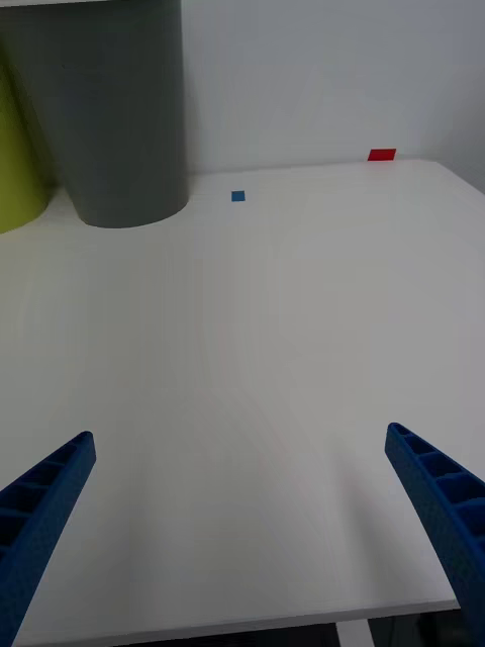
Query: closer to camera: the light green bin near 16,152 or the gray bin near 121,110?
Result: The gray bin.
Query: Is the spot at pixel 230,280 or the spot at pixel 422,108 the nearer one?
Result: The spot at pixel 230,280.
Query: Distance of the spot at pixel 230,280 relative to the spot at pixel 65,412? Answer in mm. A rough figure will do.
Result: Roughly 201 millimeters.
